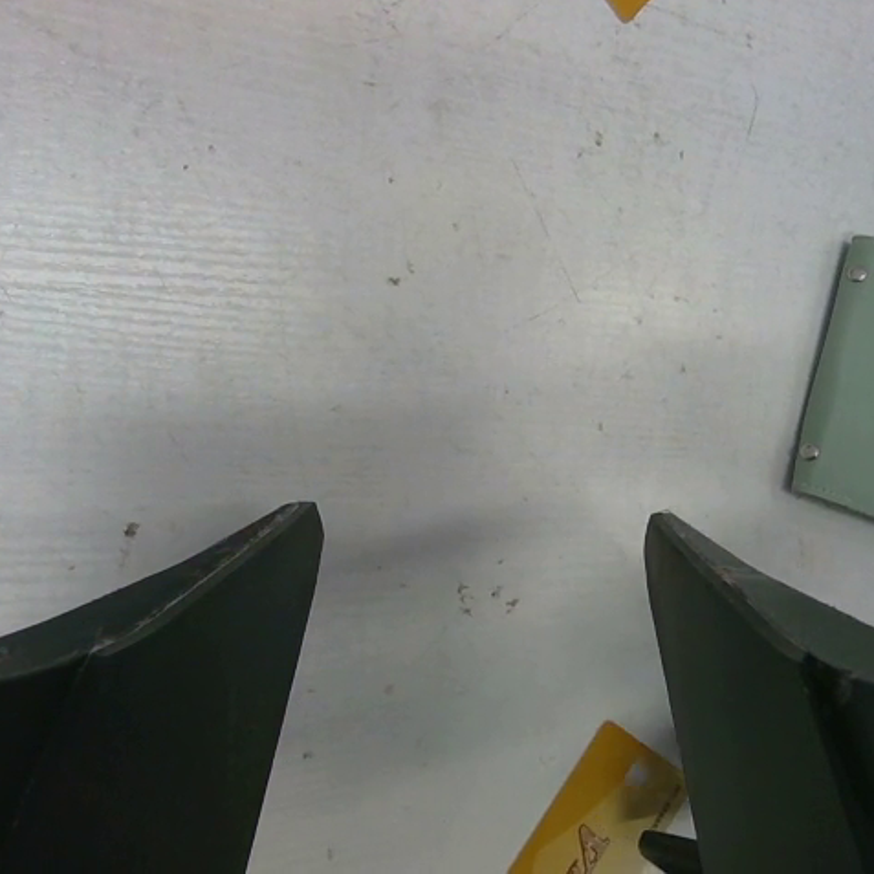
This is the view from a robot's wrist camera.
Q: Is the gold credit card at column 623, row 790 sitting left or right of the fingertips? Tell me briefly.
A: Measured against the claw, the gold credit card at column 623, row 790 lies right.
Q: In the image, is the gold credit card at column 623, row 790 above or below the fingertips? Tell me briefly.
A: The gold credit card at column 623, row 790 appears below the fingertips in the image.
